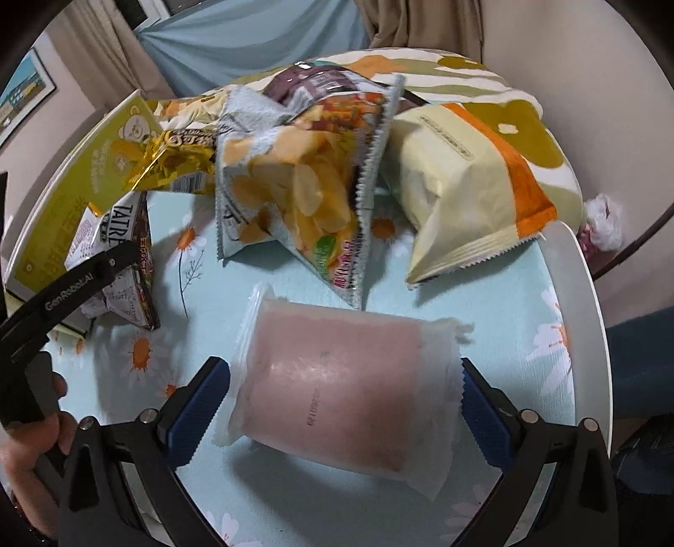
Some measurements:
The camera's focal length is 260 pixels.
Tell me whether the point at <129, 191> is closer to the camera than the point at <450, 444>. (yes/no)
no
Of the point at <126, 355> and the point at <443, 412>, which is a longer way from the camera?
point at <126, 355>
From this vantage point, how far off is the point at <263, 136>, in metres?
0.090
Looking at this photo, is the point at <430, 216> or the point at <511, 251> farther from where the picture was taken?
point at <511, 251>
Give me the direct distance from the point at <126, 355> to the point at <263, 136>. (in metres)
0.199
